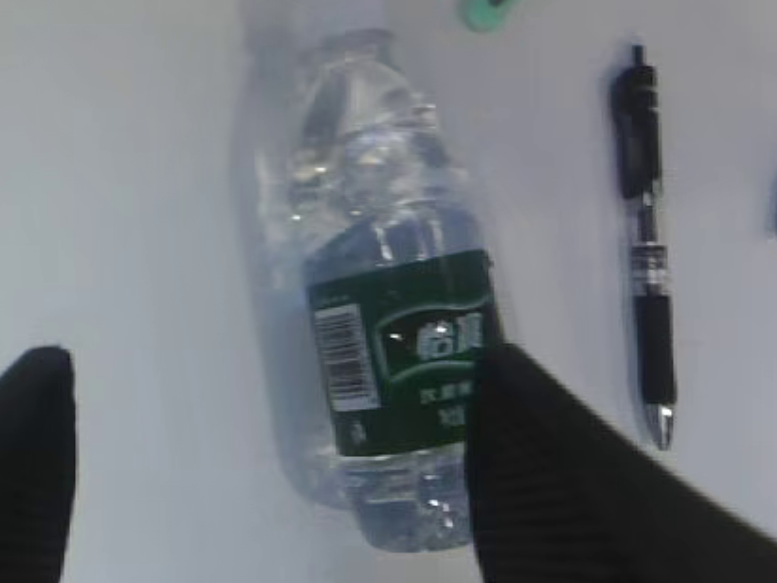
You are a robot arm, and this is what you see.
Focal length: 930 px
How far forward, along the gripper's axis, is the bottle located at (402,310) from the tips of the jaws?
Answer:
139 millimeters
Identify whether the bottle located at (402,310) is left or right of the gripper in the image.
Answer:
Right
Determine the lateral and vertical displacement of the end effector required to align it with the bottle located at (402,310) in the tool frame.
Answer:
Right by 40 millimeters, down by 65 millimeters
